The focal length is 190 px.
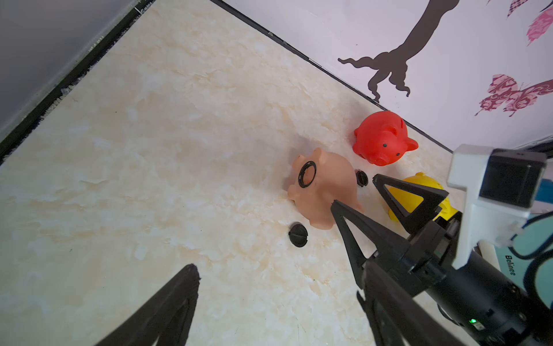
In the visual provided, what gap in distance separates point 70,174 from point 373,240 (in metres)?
0.359

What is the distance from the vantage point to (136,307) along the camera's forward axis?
0.751 ft

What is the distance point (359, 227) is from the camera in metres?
0.191

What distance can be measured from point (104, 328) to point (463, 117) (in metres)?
0.956

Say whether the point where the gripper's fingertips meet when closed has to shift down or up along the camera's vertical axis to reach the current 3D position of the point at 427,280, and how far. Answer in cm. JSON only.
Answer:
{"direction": "down", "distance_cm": 3.7}

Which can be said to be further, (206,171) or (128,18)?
(128,18)

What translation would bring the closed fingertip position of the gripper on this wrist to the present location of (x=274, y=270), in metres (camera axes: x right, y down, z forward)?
(-0.006, 0.105, 0.212)

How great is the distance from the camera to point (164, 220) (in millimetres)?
268

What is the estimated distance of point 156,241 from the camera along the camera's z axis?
0.843 feet

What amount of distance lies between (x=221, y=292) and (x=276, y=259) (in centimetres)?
9.2

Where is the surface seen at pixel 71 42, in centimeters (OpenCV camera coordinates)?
(-32.6, -18.1, 30.4)

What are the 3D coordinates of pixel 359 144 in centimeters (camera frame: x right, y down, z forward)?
(18.9, -4.7, 45.0)

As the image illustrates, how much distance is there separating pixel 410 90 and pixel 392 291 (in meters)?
0.676

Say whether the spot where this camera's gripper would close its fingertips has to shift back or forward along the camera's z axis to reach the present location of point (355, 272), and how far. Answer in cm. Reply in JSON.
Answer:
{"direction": "forward", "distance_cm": 10.3}

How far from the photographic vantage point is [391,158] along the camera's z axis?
0.414m

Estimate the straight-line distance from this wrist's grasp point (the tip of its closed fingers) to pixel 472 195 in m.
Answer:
0.159

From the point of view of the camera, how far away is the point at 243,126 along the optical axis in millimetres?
370

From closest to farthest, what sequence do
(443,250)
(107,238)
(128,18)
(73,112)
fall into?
(443,250)
(107,238)
(73,112)
(128,18)

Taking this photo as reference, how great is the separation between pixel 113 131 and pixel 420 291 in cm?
40.2

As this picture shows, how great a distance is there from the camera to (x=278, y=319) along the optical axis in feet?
0.939

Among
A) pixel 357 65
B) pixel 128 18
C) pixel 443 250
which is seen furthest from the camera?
pixel 357 65

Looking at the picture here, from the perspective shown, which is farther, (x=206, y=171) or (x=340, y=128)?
(x=340, y=128)

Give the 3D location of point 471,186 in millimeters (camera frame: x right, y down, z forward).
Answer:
(147, 15, 147)

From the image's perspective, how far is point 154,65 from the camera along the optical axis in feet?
1.098

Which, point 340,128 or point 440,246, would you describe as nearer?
point 440,246

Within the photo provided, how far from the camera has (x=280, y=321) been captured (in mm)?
287

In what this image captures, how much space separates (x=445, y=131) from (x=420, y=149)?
0.188 metres
